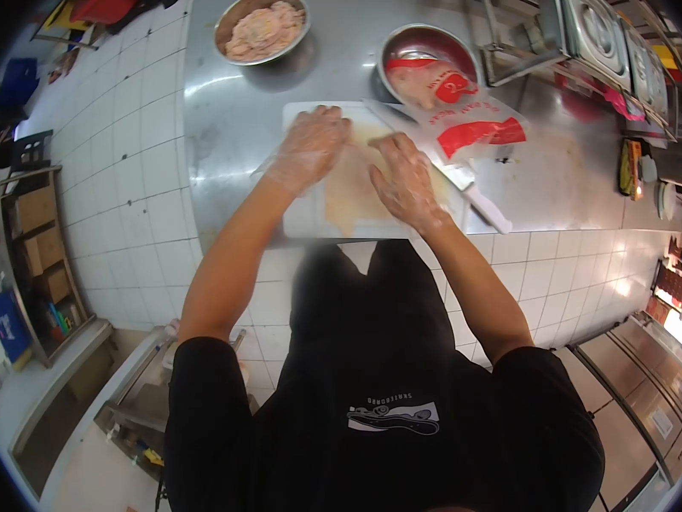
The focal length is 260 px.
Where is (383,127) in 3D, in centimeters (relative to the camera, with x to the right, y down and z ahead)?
(7.2, -22.5, 41.4)

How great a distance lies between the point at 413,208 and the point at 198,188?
1.346ft

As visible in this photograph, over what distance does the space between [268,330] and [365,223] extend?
1.392 m

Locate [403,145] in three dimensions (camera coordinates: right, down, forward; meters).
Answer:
(0.089, -0.161, 0.347)

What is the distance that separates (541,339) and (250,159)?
2.366m

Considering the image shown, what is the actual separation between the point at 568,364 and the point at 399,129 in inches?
110.43

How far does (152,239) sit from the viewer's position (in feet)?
4.578

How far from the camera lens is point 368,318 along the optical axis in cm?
105.5

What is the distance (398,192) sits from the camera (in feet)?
1.148

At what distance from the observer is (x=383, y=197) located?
0.366 metres

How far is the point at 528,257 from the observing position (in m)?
1.434

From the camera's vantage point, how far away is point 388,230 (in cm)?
46.8

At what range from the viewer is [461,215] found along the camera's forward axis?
46.0 centimetres

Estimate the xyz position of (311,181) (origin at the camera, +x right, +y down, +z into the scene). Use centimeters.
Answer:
(-4.1, -10.3, 34.9)

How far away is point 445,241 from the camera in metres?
0.344

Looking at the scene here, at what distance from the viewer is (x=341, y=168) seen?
1.443 feet
